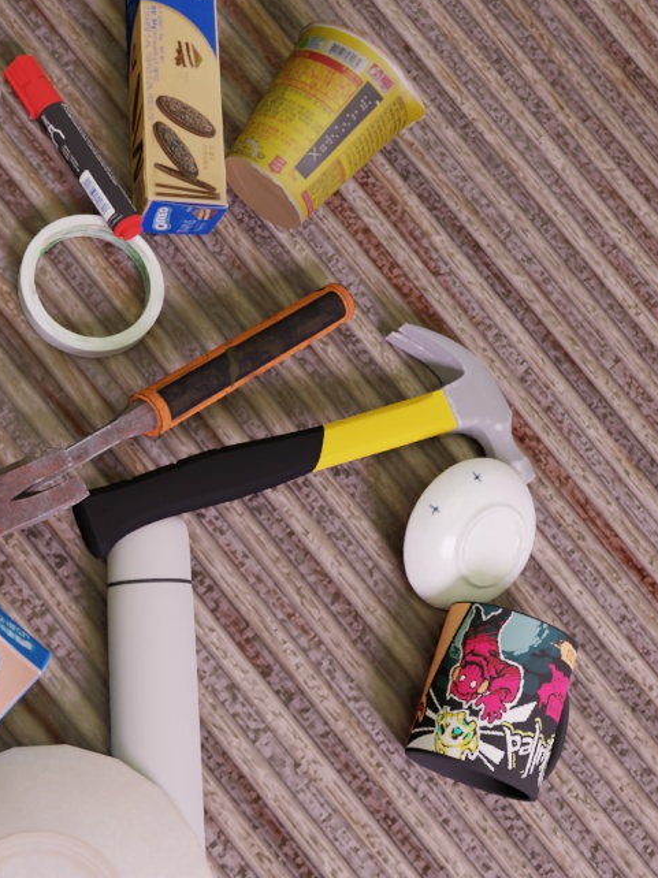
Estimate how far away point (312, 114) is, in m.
0.798
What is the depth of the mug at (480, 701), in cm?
78.8
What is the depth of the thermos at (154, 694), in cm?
74.2
